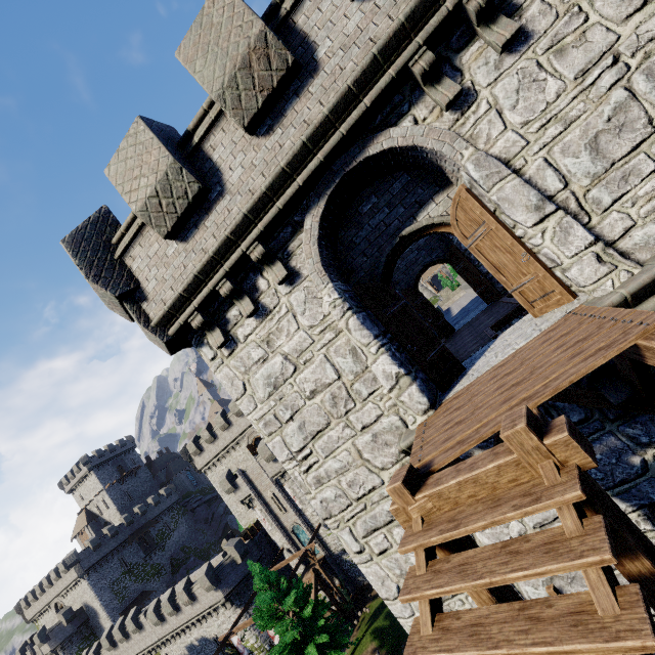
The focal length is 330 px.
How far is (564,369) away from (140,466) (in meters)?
87.1

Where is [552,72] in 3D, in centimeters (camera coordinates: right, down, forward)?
(322, -366, 470)

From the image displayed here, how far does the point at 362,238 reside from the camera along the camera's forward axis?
22.8 ft

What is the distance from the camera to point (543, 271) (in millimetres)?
5344

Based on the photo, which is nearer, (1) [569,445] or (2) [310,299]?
(1) [569,445]

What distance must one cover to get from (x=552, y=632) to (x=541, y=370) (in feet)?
8.25

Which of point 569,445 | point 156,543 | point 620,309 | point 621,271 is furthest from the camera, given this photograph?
point 156,543

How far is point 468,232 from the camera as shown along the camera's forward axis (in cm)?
607

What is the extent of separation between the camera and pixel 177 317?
22.9 feet

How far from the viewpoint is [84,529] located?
6525cm

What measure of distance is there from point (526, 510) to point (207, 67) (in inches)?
288

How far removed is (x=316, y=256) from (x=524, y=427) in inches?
174

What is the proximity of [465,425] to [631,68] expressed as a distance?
5.28 meters

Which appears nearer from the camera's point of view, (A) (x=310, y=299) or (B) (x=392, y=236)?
(A) (x=310, y=299)

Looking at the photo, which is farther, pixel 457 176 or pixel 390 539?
pixel 390 539

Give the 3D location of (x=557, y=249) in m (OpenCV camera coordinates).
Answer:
(3.32, -1.13, 4.73)

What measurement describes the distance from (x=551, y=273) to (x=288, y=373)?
495cm

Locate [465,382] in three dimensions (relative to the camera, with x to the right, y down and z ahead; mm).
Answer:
(2399, 954, 5707)

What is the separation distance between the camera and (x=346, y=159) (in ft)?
18.8

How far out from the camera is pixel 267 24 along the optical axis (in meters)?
5.63

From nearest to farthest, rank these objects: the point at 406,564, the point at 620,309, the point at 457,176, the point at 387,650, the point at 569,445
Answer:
the point at 569,445 < the point at 620,309 < the point at 457,176 < the point at 406,564 < the point at 387,650

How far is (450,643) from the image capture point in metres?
2.45

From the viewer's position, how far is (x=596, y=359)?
10.3 feet
